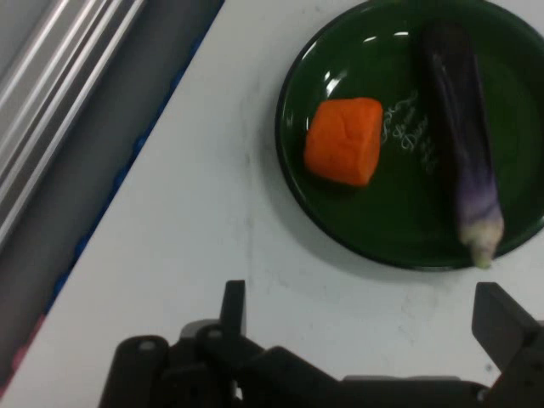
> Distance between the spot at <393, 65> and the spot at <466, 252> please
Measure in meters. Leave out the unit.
0.164
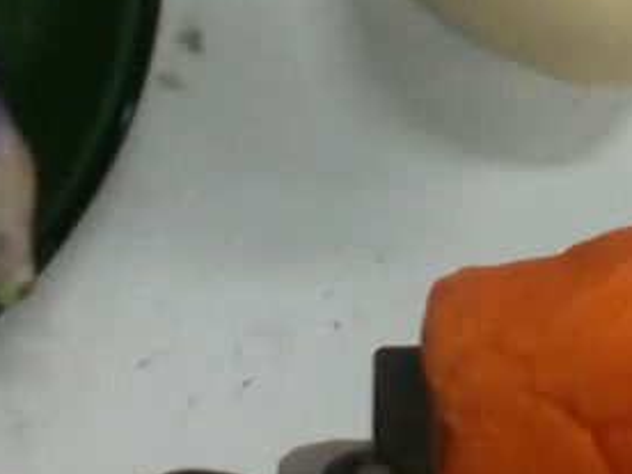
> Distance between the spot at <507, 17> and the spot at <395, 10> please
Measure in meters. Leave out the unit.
0.051
